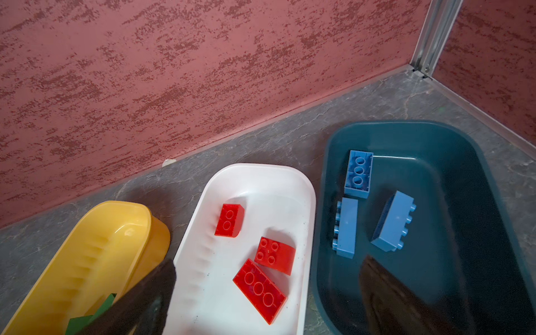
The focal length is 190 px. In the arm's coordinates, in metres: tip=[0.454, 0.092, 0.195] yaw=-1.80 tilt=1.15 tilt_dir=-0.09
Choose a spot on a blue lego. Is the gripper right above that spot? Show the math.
Blue lego: at (395, 217)
Where the gripper would land: (299, 292)
Gap right in the picture ~ 0.117 m
Gap up in the picture ~ 0.068 m
Picture right, in the arm's axes = (cos(yaw), sin(yaw)) = (cos(-1.80), sin(-1.80)) = (-0.227, -0.974)
Picture up, in the arm's axes = (-sin(yaw), cos(yaw)) = (0.974, -0.227)
Move = gap right * picture right + gap up * picture up = 0.117 * (-0.227, -0.974) + 0.068 * (0.974, -0.227) = (0.040, -0.129) m
Target = tip + move = (0.454, 0.092) + (0.040, -0.129) = (0.494, -0.037) m
Distance to move = sqrt(0.040**2 + (-0.129)**2) = 0.135 m
Lined up (within 0.02 m)? 0.135 >= 0.02, so no
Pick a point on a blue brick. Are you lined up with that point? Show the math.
Blue brick: at (347, 206)
Where the gripper would land: (299, 292)
Gap right in the picture ~ 0.068 m
Gap up in the picture ~ 0.089 m
Picture right, in the arm's axes = (cos(yaw), sin(yaw)) = (cos(-1.80), sin(-1.80)) = (-0.227, -0.974)
Picture up, in the arm's axes = (-sin(yaw), cos(yaw)) = (0.974, -0.227)
Move = gap right * picture right + gap up * picture up = 0.068 * (-0.227, -0.974) + 0.089 * (0.974, -0.227) = (0.071, -0.086) m
Target = tip + move = (0.454, 0.092) + (0.071, -0.086) = (0.525, 0.006) m
Distance to move = sqrt(0.071**2 + (-0.086)**2) = 0.112 m
Lined up (within 0.02 m)? 0.112 >= 0.02, so no
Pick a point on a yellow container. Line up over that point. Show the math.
Yellow container: at (116, 244)
Where the gripper would land: (299, 292)
Gap right in the picture ~ -0.339 m
Gap up in the picture ~ 0.087 m
Picture right, in the arm's axes = (cos(yaw), sin(yaw)) = (cos(-1.80), sin(-1.80)) = (-0.227, -0.974)
Picture up, in the arm's axes = (-sin(yaw), cos(yaw)) = (0.974, -0.227)
Move = gap right * picture right + gap up * picture up = -0.339 * (-0.227, -0.974) + 0.087 * (0.974, -0.227) = (0.162, 0.310) m
Target = tip + move = (0.454, 0.092) + (0.162, 0.310) = (0.616, 0.402) m
Distance to move = sqrt(0.162**2 + 0.310**2) = 0.350 m
Lined up before moving (within 0.02 m)? 0.350 >= 0.02, so no
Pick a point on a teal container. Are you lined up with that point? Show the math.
Teal container: at (458, 263)
Where the gripper would land: (299, 292)
Gap right in the picture ~ 0.168 m
Gap up in the picture ~ 0.024 m
Picture right, in the arm's axes = (cos(yaw), sin(yaw)) = (cos(-1.80), sin(-1.80)) = (-0.227, -0.974)
Picture up, in the arm's axes = (-sin(yaw), cos(yaw)) = (0.974, -0.227)
Move = gap right * picture right + gap up * picture up = 0.168 * (-0.227, -0.974) + 0.024 * (0.974, -0.227) = (-0.015, -0.169) m
Target = tip + move = (0.454, 0.092) + (-0.015, -0.169) = (0.439, -0.077) m
Distance to move = sqrt((-0.015)**2 + (-0.169)**2) = 0.170 m
Lined up (within 0.02 m)? 0.170 >= 0.02, so no
